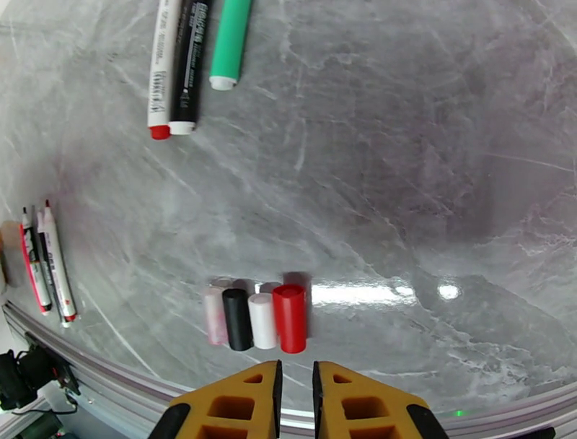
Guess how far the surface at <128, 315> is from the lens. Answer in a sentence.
It's 22.3 cm away.
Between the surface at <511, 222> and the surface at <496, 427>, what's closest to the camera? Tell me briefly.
The surface at <511, 222>, by the look of it.
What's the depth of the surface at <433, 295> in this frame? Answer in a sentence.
The depth is 14.9 cm.
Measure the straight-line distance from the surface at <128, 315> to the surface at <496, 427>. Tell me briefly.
Roughly 32.0 cm in a straight line.
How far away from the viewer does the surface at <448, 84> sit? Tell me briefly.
Depth: 12.5 cm.
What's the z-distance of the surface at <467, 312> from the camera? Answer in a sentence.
I'd say 14.5 cm.
